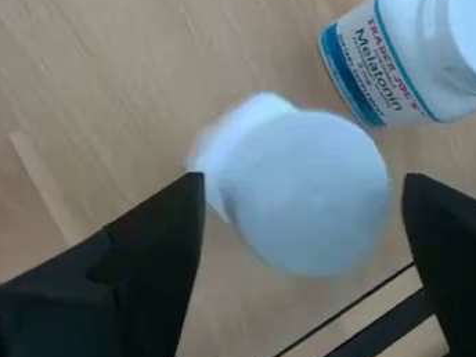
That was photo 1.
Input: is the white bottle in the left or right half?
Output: right
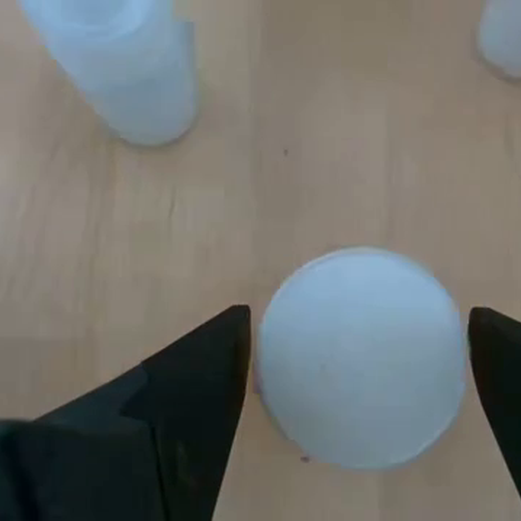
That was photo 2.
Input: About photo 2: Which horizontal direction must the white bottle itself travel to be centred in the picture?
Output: right
